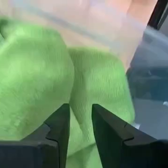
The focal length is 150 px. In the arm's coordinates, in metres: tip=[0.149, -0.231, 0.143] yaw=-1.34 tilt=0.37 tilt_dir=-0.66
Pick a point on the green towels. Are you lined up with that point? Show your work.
Green towels: pixel (21, 79)
Spot straight below the gripper: (48, 86)
Offset right in the image ≈ -0.042 m
Offset up in the image ≈ 0.023 m
Image right, in the arm's axes = (cos(yaw), sin(yaw)) = (cos(-1.34), sin(-1.34)) = (0.229, -0.973)
Image up, in the arm's axes = (-sin(yaw), cos(yaw)) = (0.973, 0.229)
Move = offset right × image right + offset up × image up = -0.042 × (0.229, -0.973) + 0.023 × (0.973, 0.229) = (0.013, 0.046) m
New position = tip + move = (0.149, -0.231) + (0.013, 0.046) = (0.162, -0.185) m
Distance to move = √(0.013² + 0.046²) = 0.048 m
Lined up (within 0.02 m)? 0.048 ≥ 0.02, so no
